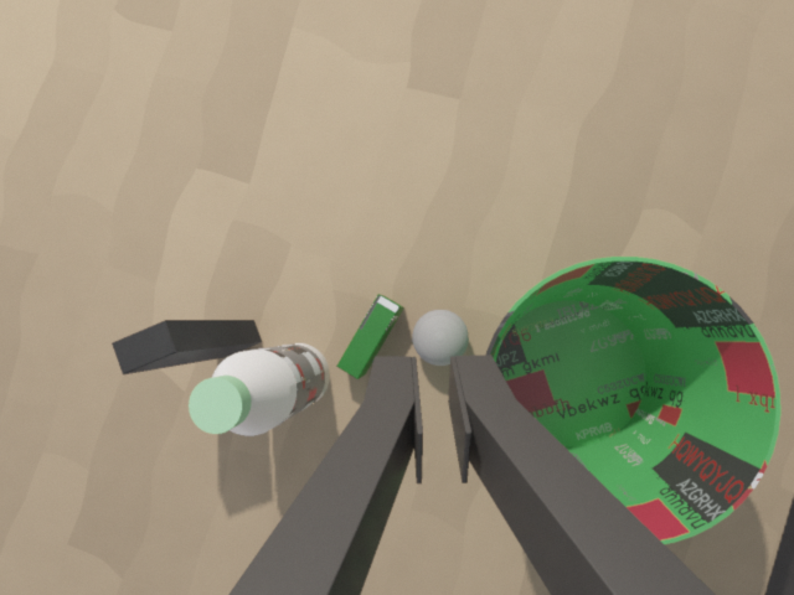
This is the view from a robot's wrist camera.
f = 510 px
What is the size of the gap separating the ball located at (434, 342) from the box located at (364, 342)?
0.016 m

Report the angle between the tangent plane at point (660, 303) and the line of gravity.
7°

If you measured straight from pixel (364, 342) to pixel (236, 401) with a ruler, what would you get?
0.126 m

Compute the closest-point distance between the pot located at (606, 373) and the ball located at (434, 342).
0.020 m

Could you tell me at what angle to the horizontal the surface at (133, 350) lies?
0°

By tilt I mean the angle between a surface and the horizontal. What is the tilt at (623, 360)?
0°

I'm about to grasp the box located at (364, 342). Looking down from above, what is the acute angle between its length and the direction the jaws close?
59°

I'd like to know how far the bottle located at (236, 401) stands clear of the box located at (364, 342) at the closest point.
0.015 m

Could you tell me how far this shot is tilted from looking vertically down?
7°

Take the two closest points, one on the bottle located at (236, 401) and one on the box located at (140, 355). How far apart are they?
0.015 m

